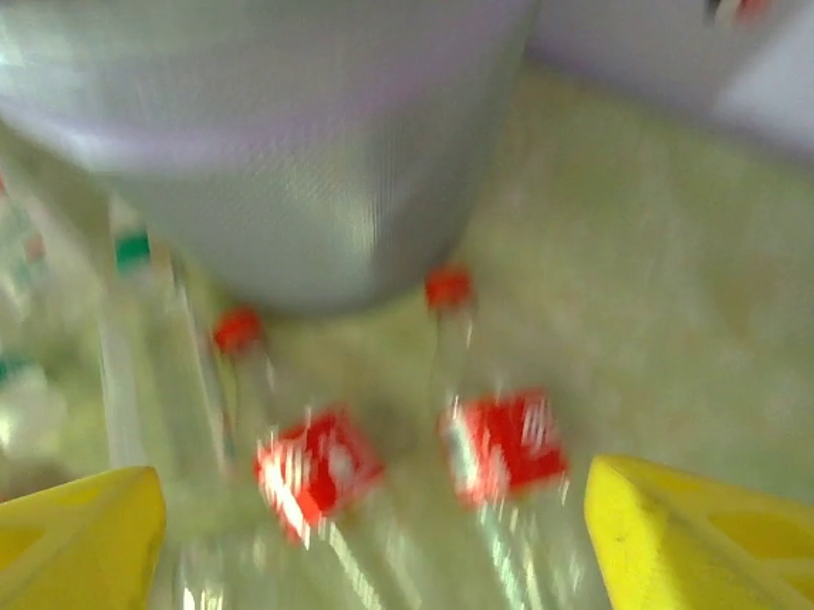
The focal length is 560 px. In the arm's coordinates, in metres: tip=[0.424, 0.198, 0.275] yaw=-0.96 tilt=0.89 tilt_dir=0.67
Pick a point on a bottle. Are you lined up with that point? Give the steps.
Bottle: pixel (496, 431)
Where the gripper would land if it went straight down: (406, 523)
Gap right in the image: about 0.049 m
Gap up in the image: about 0.040 m
Image right, in the arm's axes = (cos(yaw), sin(yaw)) = (cos(-0.96), sin(-0.96)) = (0.574, -0.819)
Image up, in the arm's axes = (-sin(yaw), cos(yaw)) = (0.819, 0.574)
Move = gap right * image right + gap up * image up = 0.049 * (0.574, -0.819) + 0.040 * (0.819, 0.574) = (0.061, -0.017) m
New position = tip + move = (0.424, 0.198) + (0.061, -0.017) = (0.485, 0.181) m
Distance to move = sqrt(0.061^2 + (-0.017)^2) = 0.063 m
Lined up (within 0.02 m)? 0.063 >= 0.02, so no
